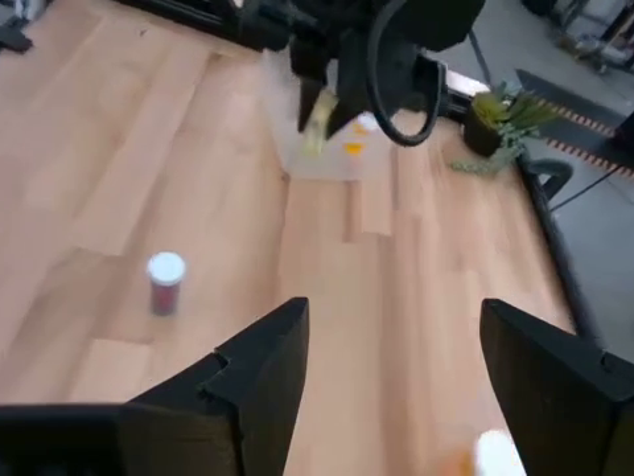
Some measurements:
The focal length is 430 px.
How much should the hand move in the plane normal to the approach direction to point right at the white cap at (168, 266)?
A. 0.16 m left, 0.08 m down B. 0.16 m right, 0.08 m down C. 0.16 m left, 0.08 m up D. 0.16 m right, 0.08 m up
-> A
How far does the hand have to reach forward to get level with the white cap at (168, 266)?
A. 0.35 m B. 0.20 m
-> B
